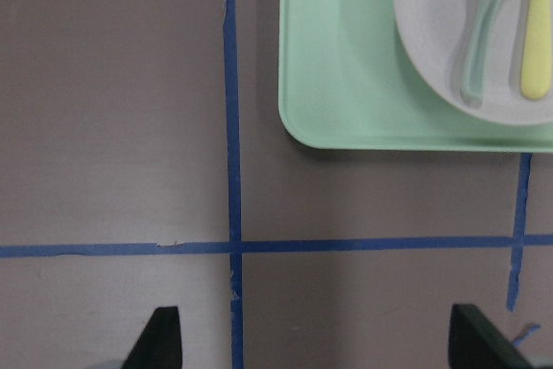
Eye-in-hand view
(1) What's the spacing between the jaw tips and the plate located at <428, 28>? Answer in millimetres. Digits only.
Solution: 273
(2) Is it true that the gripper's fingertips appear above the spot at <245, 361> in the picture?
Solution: yes
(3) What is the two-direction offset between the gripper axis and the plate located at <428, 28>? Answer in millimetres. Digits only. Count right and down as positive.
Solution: 96, -136
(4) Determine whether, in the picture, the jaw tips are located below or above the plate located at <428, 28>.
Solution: below
